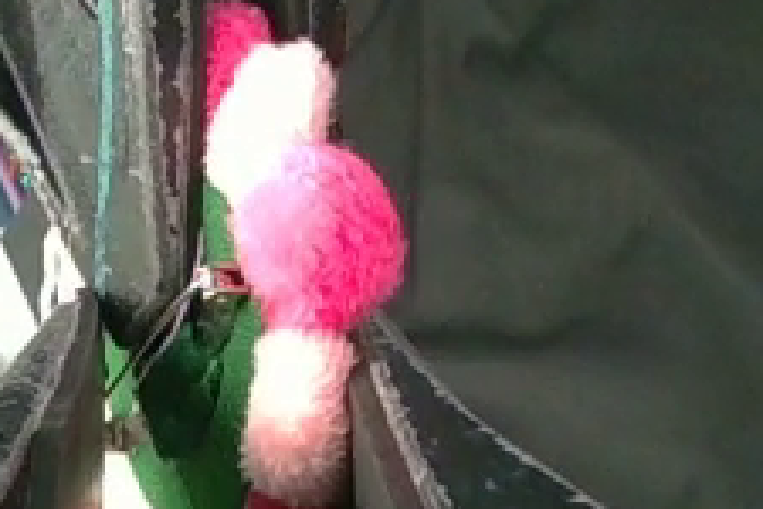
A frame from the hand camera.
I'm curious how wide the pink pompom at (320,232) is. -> 16 mm.
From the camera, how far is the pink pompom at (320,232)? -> 121 mm.
